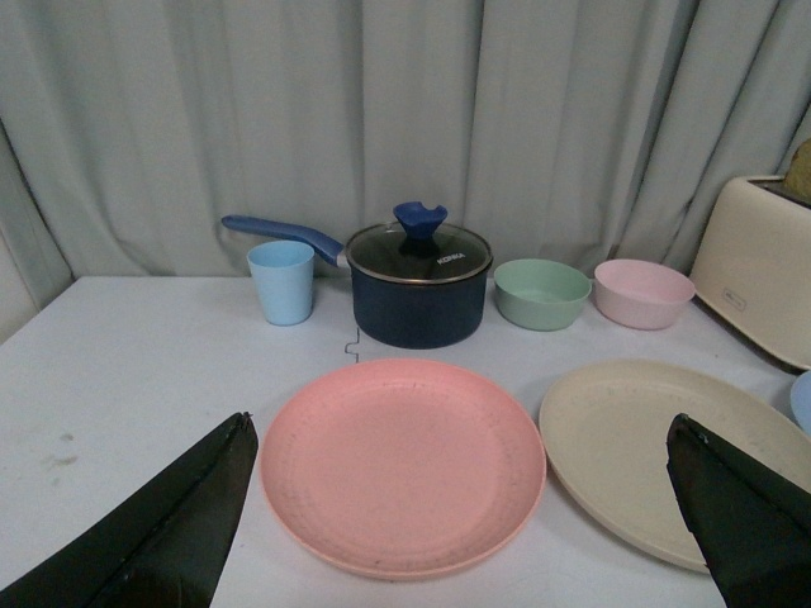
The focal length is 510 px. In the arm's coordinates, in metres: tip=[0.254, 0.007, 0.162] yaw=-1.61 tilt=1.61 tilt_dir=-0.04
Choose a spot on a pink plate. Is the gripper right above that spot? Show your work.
Pink plate: pixel (404, 461)
Where the gripper would land: below the picture
Error right in the picture ≈ 0.001 m
Error up in the picture ≈ 0.243 m
Picture right, in the arm's axes = (cos(yaw), sin(yaw)) = (cos(-1.61), sin(-1.61)) = (-0.039, -0.999)
Picture up, in the arm's axes = (-sin(yaw), cos(yaw)) = (0.999, -0.039)
Move = error right * picture right + error up * picture up = 0.001 * (-0.039, -0.999) + 0.243 * (0.999, -0.039) = (0.243, -0.010) m
New position = tip + move = (0.254, 0.007) + (0.243, -0.010) = (0.497, -0.003) m
Distance to move = sqrt(0.243^2 + (-0.010)^2) = 0.243 m
Lined up (within 0.02 m)? 0.243 >= 0.02, so no
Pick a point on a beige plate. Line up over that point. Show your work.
Beige plate: pixel (634, 450)
Where the gripper would land: below the picture
Error right in the picture ≈ 0.201 m
Error up in the picture ≈ 0.249 m
Picture right, in the arm's axes = (cos(yaw), sin(yaw)) = (cos(-1.61), sin(-1.61)) = (-0.039, -0.999)
Picture up, in the arm's axes = (-sin(yaw), cos(yaw)) = (0.999, -0.039)
Move = error right * picture right + error up * picture up = 0.201 * (-0.039, -0.999) + 0.249 * (0.999, -0.039) = (0.241, -0.211) m
New position = tip + move = (0.254, 0.007) + (0.241, -0.211) = (0.495, -0.204) m
Distance to move = sqrt(0.241^2 + (-0.211)^2) = 0.320 m
Lined up before the move (within 0.02 m)? 0.320 >= 0.02, so no
